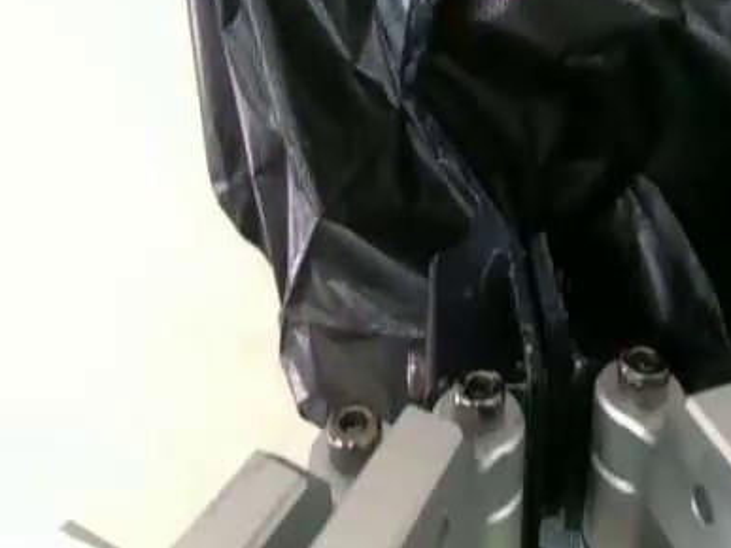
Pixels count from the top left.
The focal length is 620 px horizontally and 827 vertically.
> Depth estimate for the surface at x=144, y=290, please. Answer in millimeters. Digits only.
392
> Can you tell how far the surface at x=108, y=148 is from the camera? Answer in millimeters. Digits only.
333
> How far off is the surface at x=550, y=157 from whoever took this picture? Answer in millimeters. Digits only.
122
